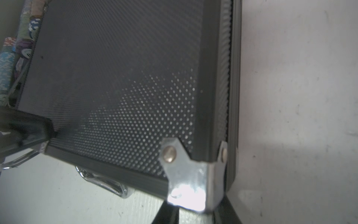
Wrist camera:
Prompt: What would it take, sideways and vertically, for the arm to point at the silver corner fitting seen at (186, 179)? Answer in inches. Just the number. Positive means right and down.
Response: (0.0, -1.7)

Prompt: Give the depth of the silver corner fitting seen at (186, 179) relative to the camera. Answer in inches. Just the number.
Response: 2.1

